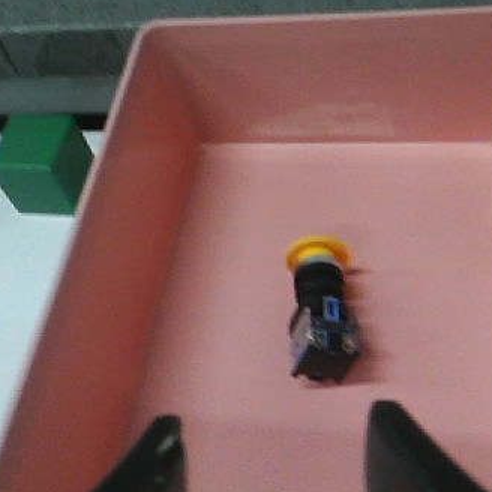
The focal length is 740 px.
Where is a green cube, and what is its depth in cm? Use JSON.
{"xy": [39, 164], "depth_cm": 49.0}
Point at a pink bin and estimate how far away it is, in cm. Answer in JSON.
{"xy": [386, 131], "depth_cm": 50.2}
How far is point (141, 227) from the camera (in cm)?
44.8
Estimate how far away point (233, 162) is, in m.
0.523
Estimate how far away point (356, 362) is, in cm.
42.1
